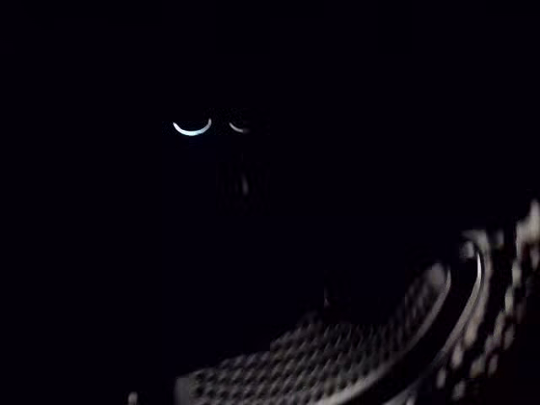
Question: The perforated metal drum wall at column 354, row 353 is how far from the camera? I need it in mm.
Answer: 333

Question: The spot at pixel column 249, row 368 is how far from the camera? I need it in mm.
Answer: 338

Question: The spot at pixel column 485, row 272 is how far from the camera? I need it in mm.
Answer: 312

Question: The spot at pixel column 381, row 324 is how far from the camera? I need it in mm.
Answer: 338

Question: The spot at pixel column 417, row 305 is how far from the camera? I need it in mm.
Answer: 331

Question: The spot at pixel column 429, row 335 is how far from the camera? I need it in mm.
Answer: 322

